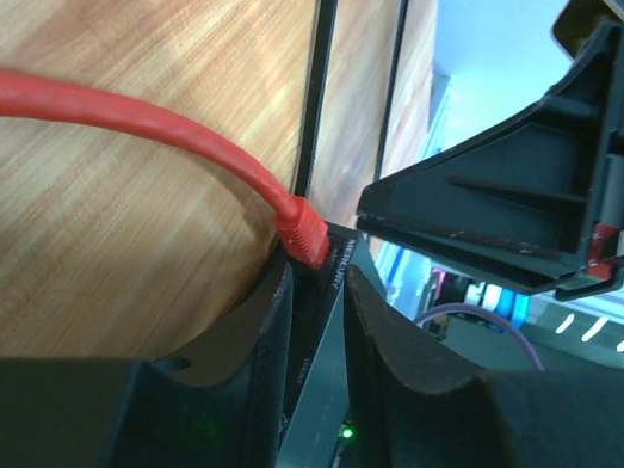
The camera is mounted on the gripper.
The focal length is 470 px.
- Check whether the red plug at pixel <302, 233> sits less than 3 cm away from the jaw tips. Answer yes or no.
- yes
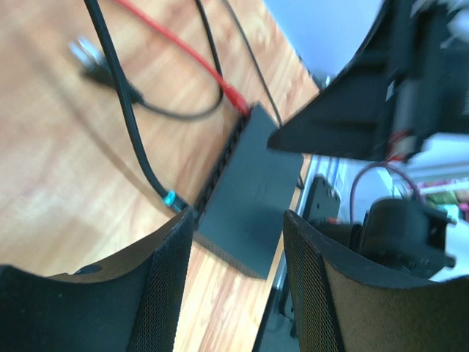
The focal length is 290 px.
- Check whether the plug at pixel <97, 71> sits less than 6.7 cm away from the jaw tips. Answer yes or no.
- no
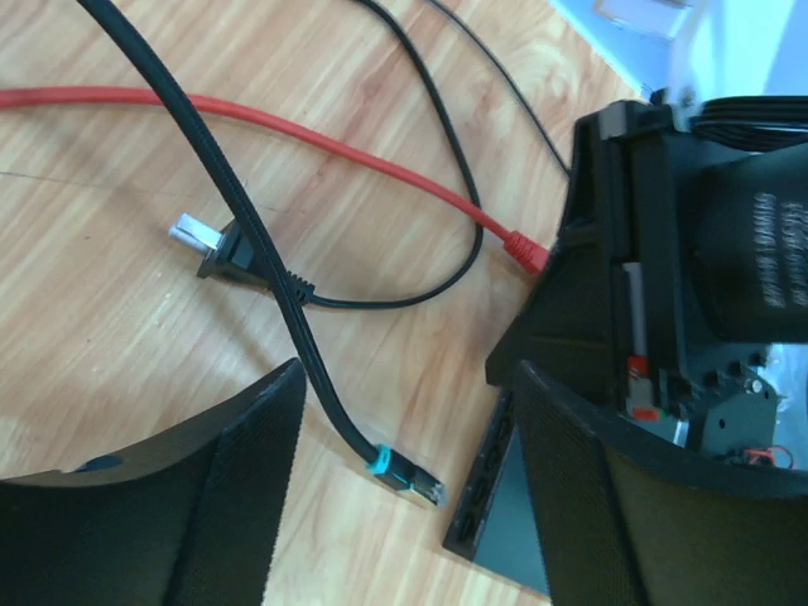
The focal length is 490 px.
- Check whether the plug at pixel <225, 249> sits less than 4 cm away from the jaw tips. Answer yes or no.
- no
